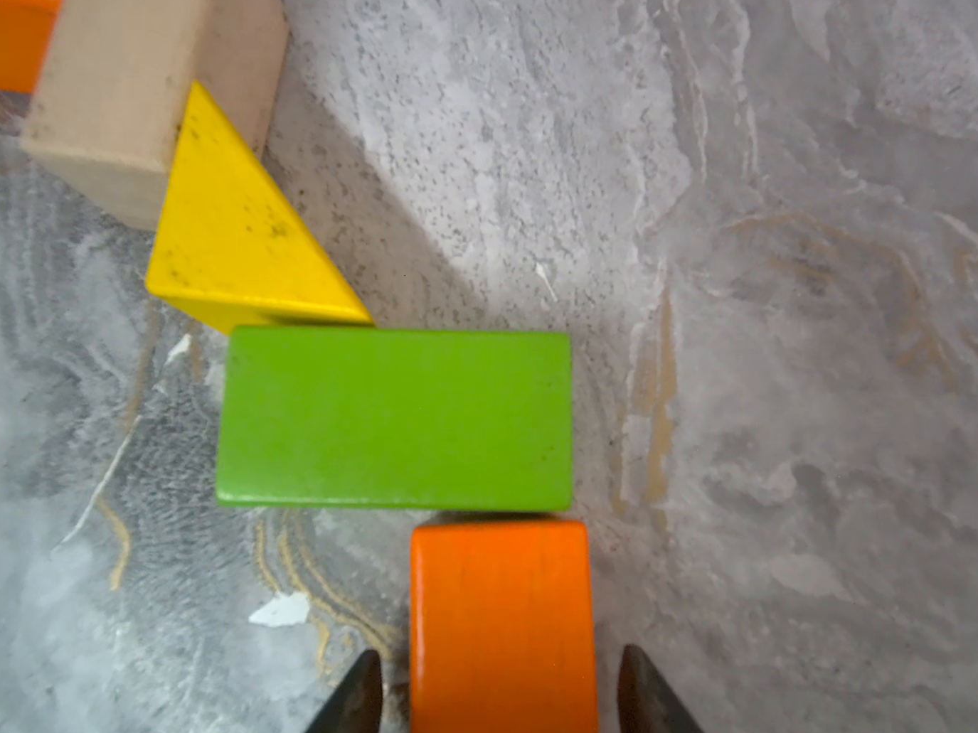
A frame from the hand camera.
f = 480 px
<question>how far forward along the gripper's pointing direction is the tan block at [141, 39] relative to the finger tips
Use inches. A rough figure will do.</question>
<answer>2 in</answer>
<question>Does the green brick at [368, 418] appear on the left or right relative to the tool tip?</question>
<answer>left</answer>
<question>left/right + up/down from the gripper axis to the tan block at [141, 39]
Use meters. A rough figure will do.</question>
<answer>0.07 m left, then 0.11 m up</answer>
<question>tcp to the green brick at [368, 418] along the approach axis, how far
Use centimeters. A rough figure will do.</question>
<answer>1 cm</answer>
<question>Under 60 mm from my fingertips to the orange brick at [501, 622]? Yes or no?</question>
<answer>yes</answer>
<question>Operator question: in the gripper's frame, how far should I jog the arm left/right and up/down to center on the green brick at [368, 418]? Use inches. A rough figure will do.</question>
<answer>1 in left, then 2 in up</answer>
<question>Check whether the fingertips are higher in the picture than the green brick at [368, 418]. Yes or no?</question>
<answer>no</answer>
